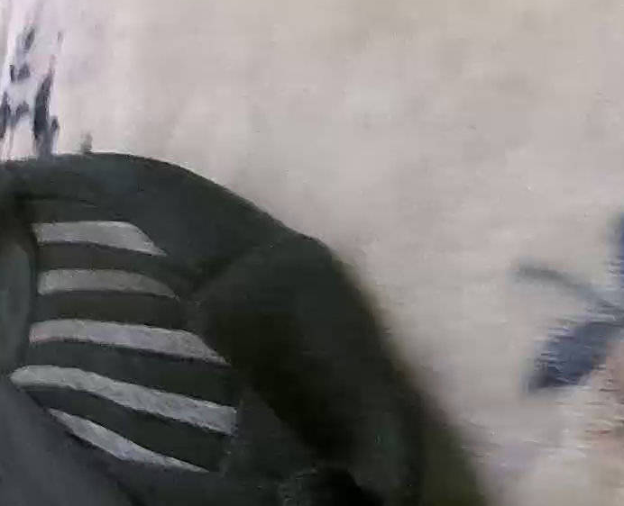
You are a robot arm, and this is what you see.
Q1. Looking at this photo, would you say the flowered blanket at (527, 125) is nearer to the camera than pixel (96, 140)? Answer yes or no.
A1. Yes

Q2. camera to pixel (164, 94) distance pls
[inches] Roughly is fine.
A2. 7 inches

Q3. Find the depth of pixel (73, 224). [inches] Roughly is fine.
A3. 7 inches

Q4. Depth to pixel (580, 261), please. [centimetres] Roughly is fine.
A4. 10 centimetres

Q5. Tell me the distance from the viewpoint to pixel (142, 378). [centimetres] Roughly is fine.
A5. 15 centimetres

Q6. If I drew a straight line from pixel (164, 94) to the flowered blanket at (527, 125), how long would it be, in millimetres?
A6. 117 millimetres

